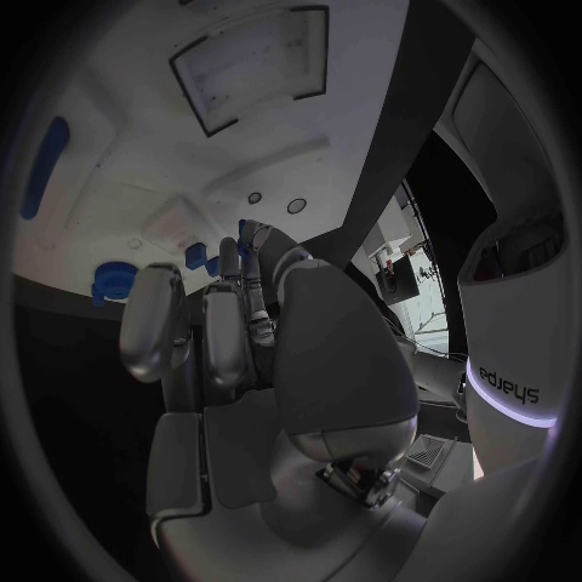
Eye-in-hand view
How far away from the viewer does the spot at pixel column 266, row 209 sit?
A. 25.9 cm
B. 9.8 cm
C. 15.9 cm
C
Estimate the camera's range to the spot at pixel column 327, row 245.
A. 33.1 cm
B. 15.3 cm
A
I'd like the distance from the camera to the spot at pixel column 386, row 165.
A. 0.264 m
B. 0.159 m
B
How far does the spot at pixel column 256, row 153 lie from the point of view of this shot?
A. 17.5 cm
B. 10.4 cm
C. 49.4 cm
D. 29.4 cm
B
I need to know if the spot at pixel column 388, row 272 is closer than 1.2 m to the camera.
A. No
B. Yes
A
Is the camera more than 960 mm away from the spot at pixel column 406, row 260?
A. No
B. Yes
B
